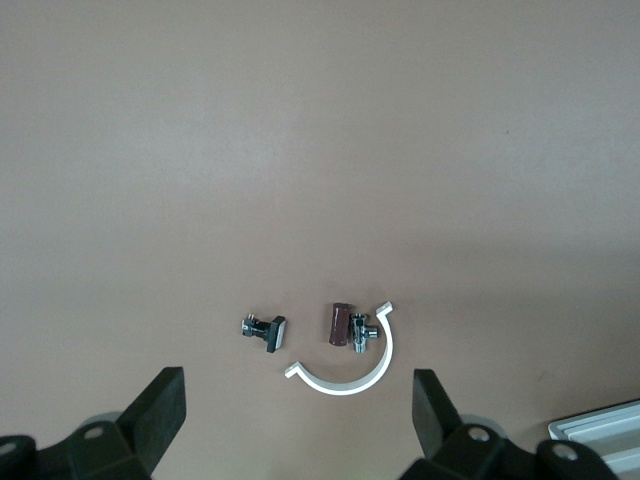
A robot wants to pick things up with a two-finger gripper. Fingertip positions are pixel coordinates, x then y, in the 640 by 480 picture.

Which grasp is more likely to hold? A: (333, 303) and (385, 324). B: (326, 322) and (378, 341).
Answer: B

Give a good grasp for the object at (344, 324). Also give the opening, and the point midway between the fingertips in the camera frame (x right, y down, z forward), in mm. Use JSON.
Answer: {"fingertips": [[343, 350], [363, 305]], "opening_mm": 80, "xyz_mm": [47, 131, 607]}

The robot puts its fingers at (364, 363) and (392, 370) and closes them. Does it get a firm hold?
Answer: Yes

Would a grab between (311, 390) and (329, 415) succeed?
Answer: No

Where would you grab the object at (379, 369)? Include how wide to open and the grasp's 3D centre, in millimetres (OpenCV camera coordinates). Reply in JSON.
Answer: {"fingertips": [[344, 371], [361, 397]], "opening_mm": 51, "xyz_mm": [48, 225, 621]}

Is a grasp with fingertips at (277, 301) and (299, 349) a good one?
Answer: No

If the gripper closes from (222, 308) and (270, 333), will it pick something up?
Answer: No

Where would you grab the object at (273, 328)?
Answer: [[260, 308], [284, 356]]

